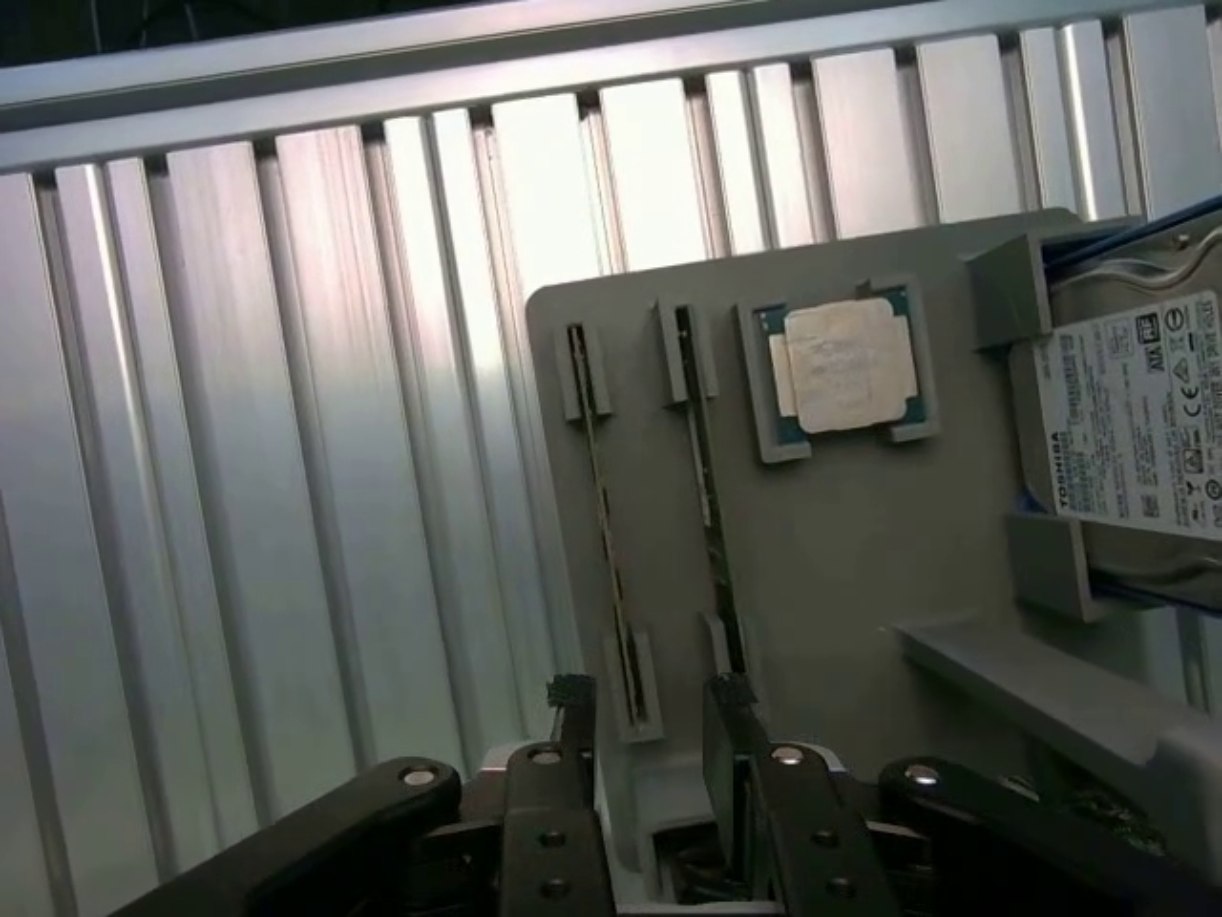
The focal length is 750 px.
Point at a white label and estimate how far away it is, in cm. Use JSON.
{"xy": [1131, 381], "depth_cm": 20.8}
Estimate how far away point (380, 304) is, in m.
0.28
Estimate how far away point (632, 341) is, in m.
0.27
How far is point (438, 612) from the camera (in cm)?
27.8
